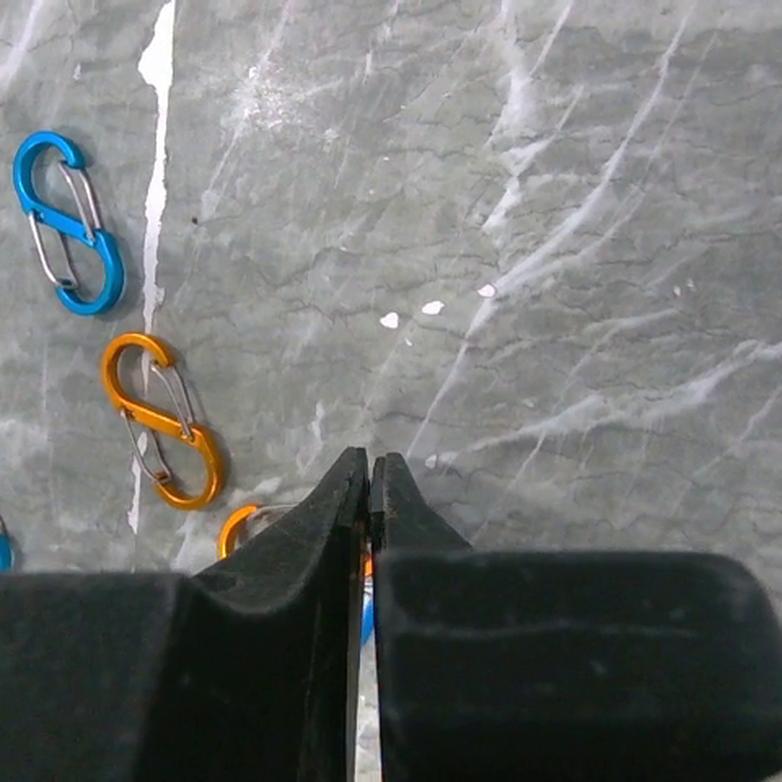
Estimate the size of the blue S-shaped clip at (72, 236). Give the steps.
Physical size ≈ 5.2 cm
Endpoints: (35, 134), (101, 313)
Size in the image = √((101 − 35)² + (313 − 134)²) = 191 px
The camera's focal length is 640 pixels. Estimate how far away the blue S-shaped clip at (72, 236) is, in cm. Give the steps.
Distance from the camera = focal length × physical size ÷ size in the image = 640 × 5.2 ÷ 191 = 17.4 cm
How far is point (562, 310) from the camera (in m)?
0.141
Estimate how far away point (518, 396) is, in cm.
14.7
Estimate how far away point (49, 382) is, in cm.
18.9
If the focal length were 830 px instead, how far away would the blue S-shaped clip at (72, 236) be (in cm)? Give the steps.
Distance from the camera = focal length × physical size ÷ size in the image = 830 × 5.2 ÷ 191 = 22.6 cm
